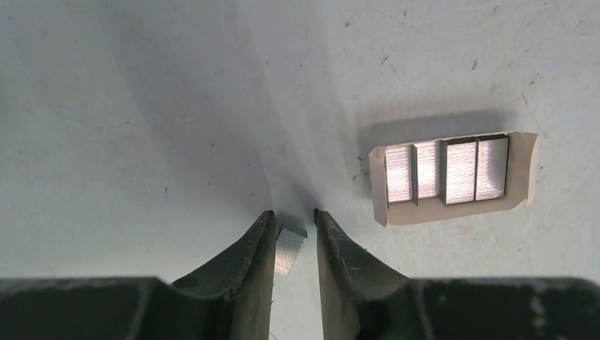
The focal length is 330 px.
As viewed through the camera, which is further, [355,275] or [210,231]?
[210,231]

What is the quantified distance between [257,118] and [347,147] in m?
0.040

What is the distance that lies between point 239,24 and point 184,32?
21 mm

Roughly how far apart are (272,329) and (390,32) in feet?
0.497

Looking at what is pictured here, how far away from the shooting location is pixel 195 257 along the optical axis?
15.8 centimetres

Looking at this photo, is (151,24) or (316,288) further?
(316,288)

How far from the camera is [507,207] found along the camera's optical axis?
13.8 centimetres

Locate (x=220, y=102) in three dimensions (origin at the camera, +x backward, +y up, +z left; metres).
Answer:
(-0.136, 0.028, 0.033)

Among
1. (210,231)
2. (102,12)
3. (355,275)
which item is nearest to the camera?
(355,275)

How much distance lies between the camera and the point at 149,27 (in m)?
0.127

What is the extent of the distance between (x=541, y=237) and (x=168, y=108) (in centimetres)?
17.9

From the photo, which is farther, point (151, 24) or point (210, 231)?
point (210, 231)

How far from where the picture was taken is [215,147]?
142 mm

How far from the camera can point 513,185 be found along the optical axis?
0.137 m

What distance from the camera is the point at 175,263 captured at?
0.523ft

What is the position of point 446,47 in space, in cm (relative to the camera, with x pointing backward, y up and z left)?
(-13.0, 4.8, -5.7)

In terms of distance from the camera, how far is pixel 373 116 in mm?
138

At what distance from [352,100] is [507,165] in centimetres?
7.0

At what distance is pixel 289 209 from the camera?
5.95 inches

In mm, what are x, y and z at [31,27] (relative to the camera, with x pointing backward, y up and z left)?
(-127, 54, 103)

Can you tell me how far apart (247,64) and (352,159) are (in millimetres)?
58

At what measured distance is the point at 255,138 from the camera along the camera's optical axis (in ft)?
0.462

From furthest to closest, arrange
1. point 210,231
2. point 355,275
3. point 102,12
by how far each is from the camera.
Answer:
point 210,231 > point 102,12 > point 355,275
